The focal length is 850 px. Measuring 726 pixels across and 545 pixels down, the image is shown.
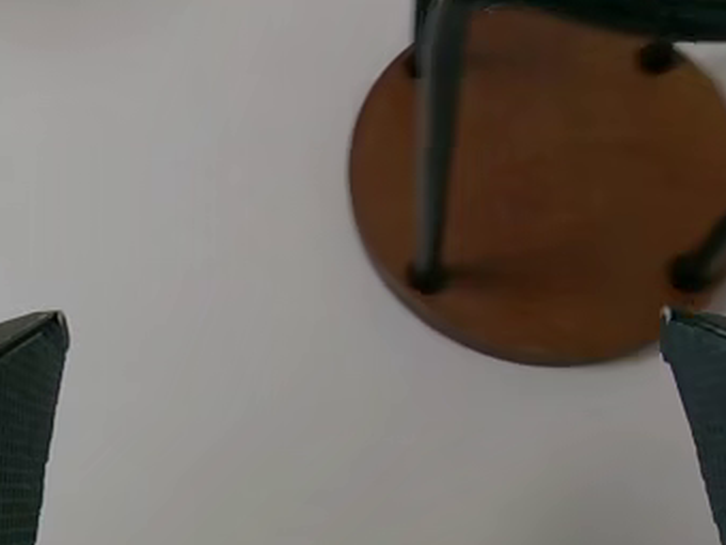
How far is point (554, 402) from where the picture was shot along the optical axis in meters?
0.21

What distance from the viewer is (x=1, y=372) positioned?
77 mm

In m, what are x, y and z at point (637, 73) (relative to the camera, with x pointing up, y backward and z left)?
(0.057, -0.247, -0.078)

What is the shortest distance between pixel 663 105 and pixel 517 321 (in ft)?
0.26

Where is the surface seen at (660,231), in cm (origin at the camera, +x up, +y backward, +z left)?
(1.1, -22.9, -7.7)

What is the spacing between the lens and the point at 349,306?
226 mm

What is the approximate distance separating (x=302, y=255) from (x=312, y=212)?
0.043 ft

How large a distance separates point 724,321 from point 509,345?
0.381 ft

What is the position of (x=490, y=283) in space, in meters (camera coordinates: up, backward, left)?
(-0.003, -0.223, -0.032)

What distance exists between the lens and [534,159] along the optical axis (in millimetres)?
238

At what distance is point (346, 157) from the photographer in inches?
9.50

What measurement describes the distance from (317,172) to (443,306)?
0.05 meters

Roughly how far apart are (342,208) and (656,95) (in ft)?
0.31

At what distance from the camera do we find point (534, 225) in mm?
230

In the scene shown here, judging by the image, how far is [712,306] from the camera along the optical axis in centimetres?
22.2

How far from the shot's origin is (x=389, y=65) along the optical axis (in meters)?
0.25

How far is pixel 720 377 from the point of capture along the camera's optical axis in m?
0.10
